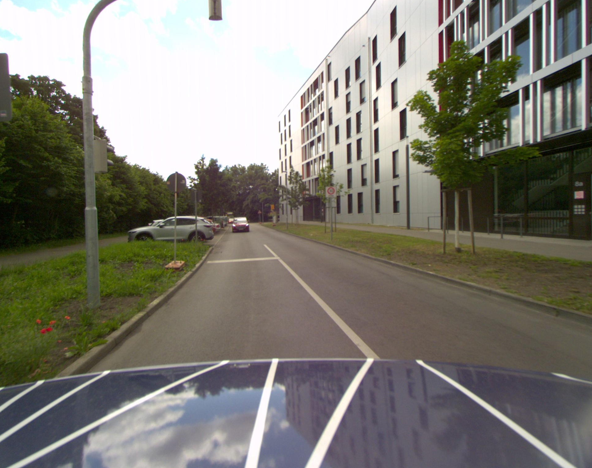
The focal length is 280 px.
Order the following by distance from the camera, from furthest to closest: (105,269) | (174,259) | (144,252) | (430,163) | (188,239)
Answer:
(188,239)
(144,252)
(174,259)
(430,163)
(105,269)

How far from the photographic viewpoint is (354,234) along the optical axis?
18.4m

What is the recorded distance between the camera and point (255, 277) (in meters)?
7.84

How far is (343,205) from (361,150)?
21.7 ft

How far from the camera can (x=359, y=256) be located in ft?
34.0

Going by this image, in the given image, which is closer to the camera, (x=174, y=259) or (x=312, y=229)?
(x=174, y=259)

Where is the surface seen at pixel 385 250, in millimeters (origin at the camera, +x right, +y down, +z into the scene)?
(3387, 596, 11139)

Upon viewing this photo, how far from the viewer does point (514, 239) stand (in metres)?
12.2

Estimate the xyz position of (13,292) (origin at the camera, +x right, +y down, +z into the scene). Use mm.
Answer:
(-5715, 1190, 5332)

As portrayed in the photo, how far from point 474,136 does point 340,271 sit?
17.5ft

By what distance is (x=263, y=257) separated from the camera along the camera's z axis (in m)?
11.6

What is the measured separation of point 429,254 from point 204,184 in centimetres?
2844

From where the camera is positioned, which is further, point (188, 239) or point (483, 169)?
point (188, 239)

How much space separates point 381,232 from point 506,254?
388 inches

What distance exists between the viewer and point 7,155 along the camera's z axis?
1290 cm

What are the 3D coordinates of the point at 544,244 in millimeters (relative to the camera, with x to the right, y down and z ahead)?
(8750, 329, 10698)

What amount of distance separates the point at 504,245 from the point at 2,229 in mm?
22125

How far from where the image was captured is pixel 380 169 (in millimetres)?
25547

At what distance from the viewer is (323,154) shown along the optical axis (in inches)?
1534

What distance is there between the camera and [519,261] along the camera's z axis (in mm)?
7768

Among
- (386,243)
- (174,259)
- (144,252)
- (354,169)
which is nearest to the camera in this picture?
(174,259)

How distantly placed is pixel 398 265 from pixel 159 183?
1530 inches

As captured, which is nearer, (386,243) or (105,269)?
(105,269)
